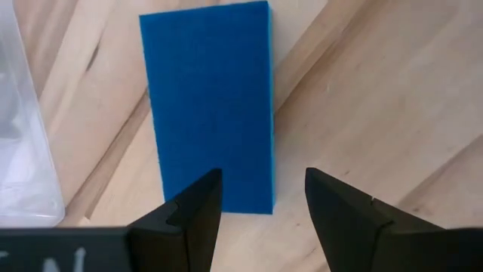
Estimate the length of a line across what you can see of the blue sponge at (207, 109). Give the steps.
Real size ≈ 6.2 cm
Edges: (153, 111), (271, 107)
Size in pixels = √((271 - 153)² + (111 - 107)²) = 118 px
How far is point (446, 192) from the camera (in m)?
0.121
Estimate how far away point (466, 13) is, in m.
0.102
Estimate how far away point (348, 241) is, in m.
0.071
